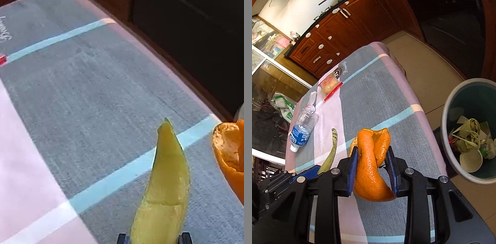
the checked tablecloth at pixel 53,135 depth (from camera) (cm): 23.9
range delta point 15,109 minus point 100,241 (cm): 7.7
the yellow-green peel at pixel 161,206 depth from viewpoint (cm): 12.6
point 127,206 distance from lens (cm): 19.9
depth at point 167,64 (cm): 95.0
viewer distance to point 29,137 (cm): 23.7
